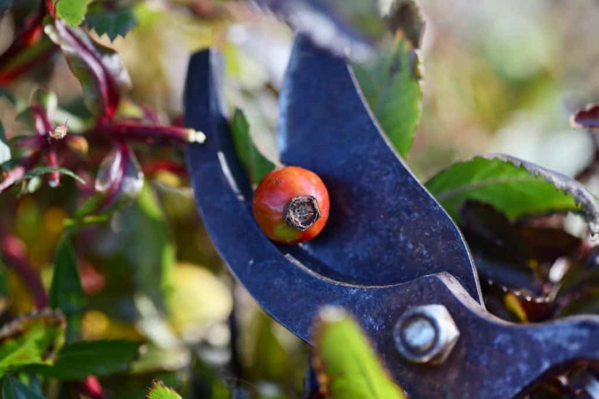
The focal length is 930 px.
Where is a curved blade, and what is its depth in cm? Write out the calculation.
Pixel: (240, 225)
Endpoints: (190, 62), (309, 338)
Size in the image = sqrt((309 - 190)**2 + (338 - 62)**2) = 301 px
True size ~ 5.7 cm
Depth = focal length * true size / size in the image = 930 * 5.7 / 301 = 17.6 cm
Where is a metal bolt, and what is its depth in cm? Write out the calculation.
Pixel: (426, 334)
Endpoints: (393, 339), (458, 330)
Size in the image = sqrt((458 - 393)**2 + (339 - 330)**2) = 66 px
True size ~ 1.1 cm
Depth = focal length * true size / size in the image = 930 * 1.1 / 66 = 15.5 cm
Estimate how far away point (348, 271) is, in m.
0.168
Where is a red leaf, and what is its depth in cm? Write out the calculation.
Pixel: (92, 67)
Endpoints: (57, 19), (118, 103)
Size in the image = sqrt((118 - 57)**2 + (103 - 19)**2) = 104 px
True size ~ 2.0 cm
Depth = focal length * true size / size in the image = 930 * 2.0 / 104 = 17.9 cm
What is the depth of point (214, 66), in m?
0.188
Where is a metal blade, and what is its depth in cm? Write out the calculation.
Pixel: (363, 182)
Endpoints: (291, 55), (478, 299)
Size in the image = sqrt((478 - 291)**2 + (299 - 55)**2) = 307 px
True size ~ 5.7 cm
Depth = focal length * true size / size in the image = 930 * 5.7 / 307 = 17.3 cm
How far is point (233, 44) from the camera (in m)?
0.258
